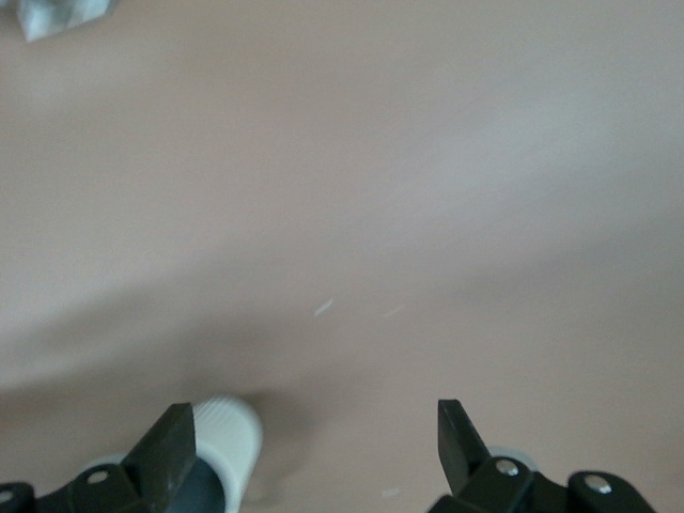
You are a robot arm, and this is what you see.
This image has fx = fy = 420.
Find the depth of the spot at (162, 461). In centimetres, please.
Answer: About 12.3 centimetres
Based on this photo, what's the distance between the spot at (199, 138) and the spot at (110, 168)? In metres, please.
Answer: About 0.086 metres
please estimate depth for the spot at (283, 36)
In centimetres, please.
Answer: About 36.5 centimetres
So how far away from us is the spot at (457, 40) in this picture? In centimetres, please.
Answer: About 36.0 centimetres
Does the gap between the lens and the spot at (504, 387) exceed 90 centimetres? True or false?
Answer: False
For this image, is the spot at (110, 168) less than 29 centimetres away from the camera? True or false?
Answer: False
